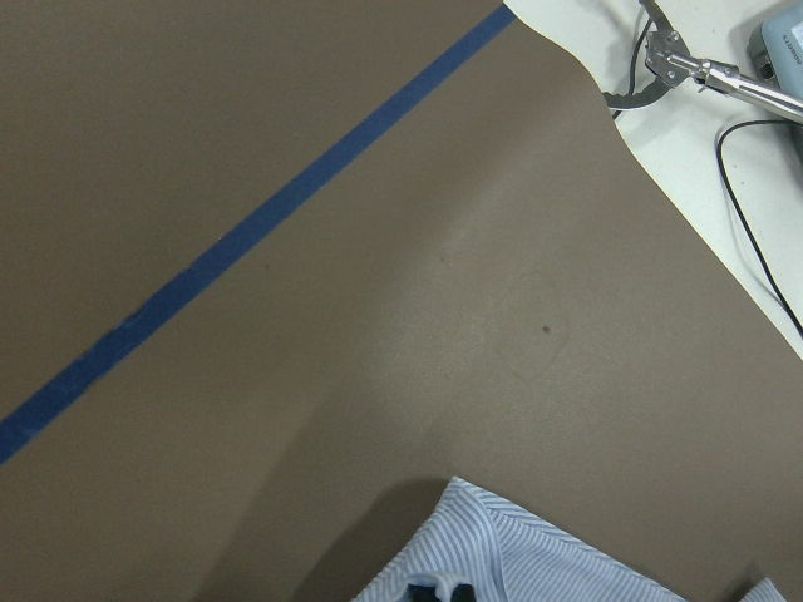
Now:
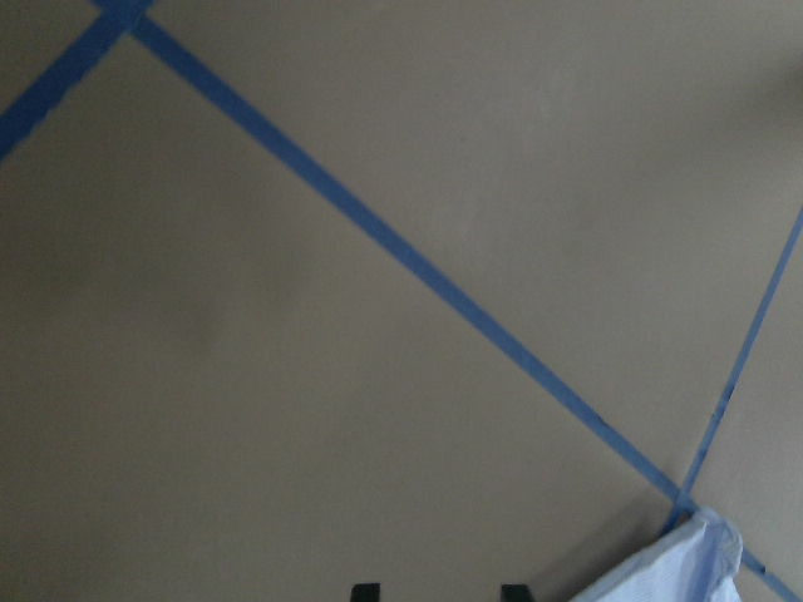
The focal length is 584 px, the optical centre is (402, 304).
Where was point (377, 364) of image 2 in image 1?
out of view
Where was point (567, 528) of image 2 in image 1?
out of view
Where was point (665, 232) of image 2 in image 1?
out of view
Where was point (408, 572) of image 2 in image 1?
out of view
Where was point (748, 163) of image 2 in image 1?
out of view
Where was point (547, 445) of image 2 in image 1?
out of view
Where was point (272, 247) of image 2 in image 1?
out of view
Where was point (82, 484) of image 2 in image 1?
out of view
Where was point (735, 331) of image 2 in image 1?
out of view
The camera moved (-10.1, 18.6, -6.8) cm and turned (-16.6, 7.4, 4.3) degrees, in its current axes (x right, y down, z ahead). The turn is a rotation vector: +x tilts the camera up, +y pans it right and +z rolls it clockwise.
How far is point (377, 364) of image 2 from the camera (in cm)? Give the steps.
In image 1: out of view, so can't triangulate
Estimated depth ~ 25.9 cm
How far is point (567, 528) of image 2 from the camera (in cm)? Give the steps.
In image 1: out of view, so can't triangulate
Estimated depth ~ 31.9 cm
